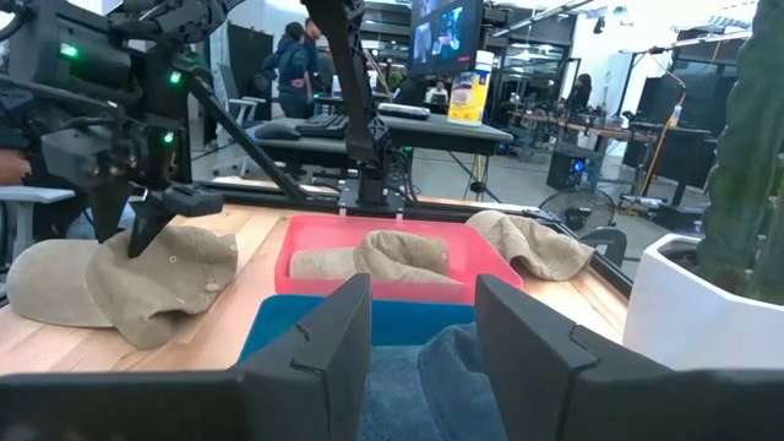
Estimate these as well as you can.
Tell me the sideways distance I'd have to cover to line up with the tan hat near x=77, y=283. left 12.8 inches
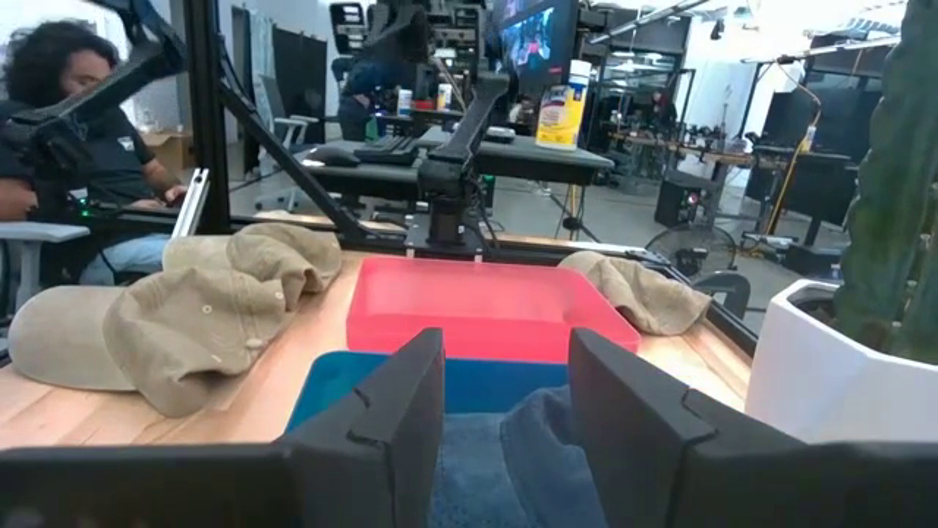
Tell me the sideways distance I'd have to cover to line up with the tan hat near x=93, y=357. left 12.6 inches
